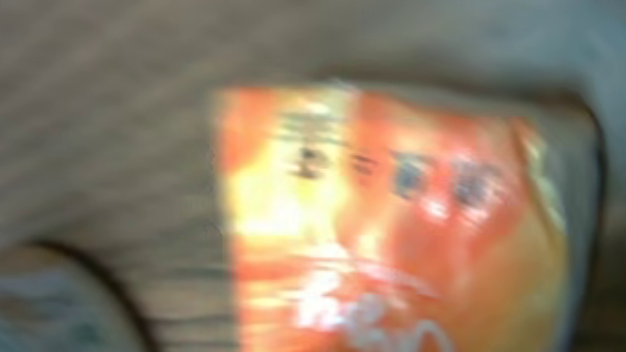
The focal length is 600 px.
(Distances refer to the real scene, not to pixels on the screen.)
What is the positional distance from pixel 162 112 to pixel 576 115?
86 millimetres

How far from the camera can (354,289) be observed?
0.089m

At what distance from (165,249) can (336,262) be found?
6.7 centimetres

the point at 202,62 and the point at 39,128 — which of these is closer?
the point at 202,62

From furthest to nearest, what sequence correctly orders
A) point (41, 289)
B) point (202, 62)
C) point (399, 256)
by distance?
point (41, 289)
point (202, 62)
point (399, 256)

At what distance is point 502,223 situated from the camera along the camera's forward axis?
0.251 feet

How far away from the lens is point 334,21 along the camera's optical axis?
0.106 m

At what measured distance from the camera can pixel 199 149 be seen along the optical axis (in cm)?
13.1

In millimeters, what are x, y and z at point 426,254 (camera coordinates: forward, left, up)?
(82, -16, -11)

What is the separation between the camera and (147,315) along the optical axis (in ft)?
0.514

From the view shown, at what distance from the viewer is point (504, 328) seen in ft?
0.259

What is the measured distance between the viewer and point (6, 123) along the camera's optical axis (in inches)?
6.50

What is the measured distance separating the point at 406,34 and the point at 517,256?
4.2 centimetres

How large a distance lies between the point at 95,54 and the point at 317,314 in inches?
3.20

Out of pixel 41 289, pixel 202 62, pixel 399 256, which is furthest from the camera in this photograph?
pixel 41 289

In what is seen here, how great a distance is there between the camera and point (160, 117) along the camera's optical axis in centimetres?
13.5

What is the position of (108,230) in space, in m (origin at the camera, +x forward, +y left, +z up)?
(0.155, 0.049, -0.014)

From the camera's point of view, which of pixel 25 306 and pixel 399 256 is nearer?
pixel 399 256

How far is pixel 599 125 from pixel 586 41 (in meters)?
0.012

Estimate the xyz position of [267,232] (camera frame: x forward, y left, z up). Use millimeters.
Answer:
(97, 7, -9)

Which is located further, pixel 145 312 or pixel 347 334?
pixel 145 312

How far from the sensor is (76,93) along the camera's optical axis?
0.483 ft

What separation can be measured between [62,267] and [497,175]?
0.117 m
